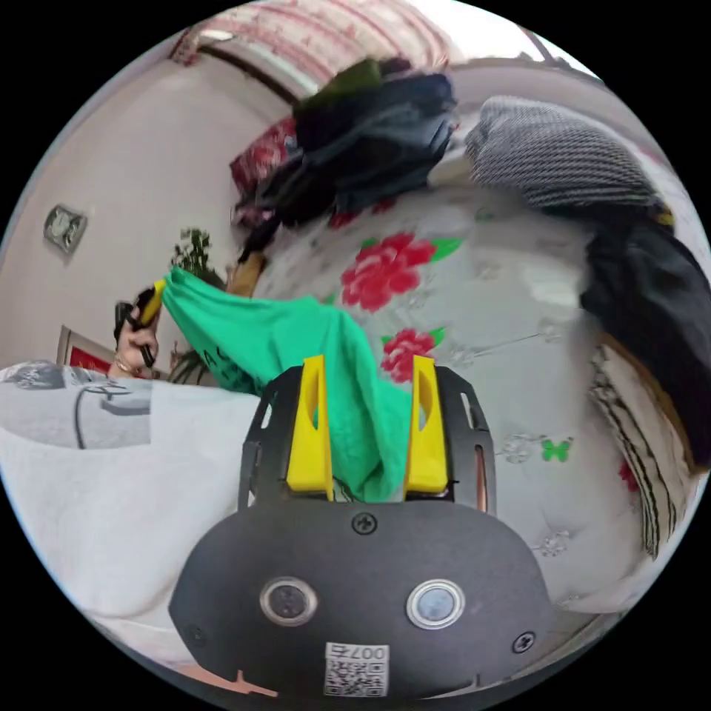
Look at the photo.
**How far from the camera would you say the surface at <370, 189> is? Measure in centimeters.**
43.7 cm

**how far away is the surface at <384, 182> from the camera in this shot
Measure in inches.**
16.0 in

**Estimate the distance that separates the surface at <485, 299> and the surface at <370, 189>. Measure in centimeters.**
45.6 cm

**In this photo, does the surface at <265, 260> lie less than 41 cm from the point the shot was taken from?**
No

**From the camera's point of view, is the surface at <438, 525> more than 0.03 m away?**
Yes

